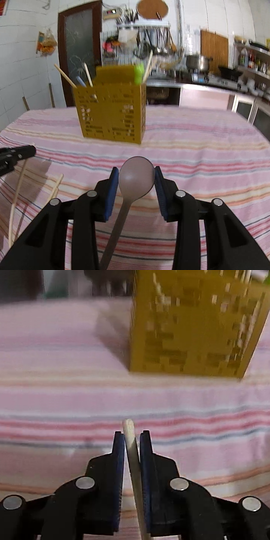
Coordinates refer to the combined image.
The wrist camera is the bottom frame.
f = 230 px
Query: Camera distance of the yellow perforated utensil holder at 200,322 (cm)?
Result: 22.6cm
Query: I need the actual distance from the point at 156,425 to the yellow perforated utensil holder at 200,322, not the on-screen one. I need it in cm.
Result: 11.5cm
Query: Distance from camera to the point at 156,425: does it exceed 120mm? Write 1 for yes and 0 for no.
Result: 1
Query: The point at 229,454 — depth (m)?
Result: 0.203m
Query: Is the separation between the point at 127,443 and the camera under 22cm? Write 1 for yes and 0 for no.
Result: 1
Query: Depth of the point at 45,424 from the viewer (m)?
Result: 0.209m
